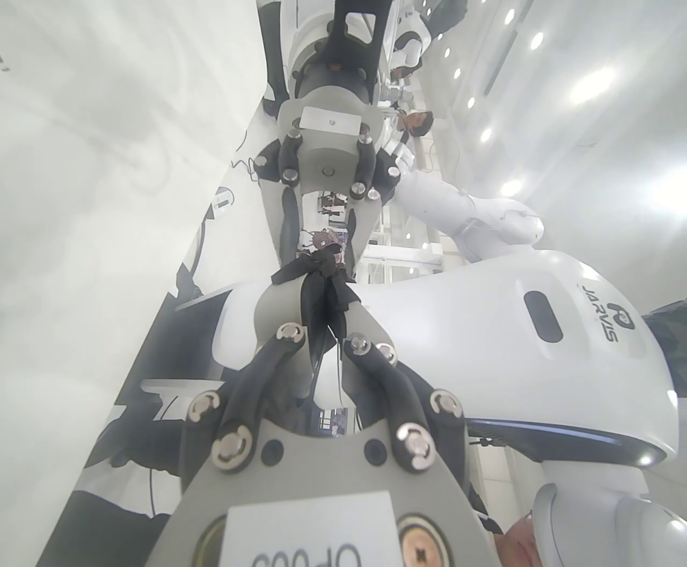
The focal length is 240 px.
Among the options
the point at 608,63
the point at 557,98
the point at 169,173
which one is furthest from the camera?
the point at 557,98

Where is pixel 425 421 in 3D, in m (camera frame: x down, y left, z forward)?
(0.038, -0.026, 0.065)

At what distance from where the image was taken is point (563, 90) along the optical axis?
11.492 feet

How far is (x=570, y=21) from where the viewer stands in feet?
11.13

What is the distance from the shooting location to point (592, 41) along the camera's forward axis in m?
3.14

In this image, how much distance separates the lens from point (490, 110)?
15.209 feet

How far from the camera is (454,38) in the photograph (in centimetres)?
478.8

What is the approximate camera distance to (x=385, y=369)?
8.0cm

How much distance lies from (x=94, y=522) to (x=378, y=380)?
1.01 meters

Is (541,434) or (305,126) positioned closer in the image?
(305,126)

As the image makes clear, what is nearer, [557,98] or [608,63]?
[608,63]

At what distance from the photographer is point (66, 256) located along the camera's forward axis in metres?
0.19

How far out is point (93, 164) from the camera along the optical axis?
0.20 metres

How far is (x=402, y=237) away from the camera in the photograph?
541.2 cm

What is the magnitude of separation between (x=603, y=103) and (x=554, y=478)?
194.49 inches

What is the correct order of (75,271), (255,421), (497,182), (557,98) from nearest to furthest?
1. (255,421)
2. (75,271)
3. (557,98)
4. (497,182)

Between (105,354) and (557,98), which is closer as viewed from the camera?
(105,354)

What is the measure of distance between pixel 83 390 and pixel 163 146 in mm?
259

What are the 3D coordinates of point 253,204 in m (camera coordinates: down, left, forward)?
(-0.722, 0.727, 2.242)

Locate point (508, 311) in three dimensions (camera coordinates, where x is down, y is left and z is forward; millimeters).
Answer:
(40, -240, 323)

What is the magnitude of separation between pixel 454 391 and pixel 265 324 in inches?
11.98

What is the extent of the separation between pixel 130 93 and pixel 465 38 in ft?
22.98

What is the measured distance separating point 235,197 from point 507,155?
5025 mm
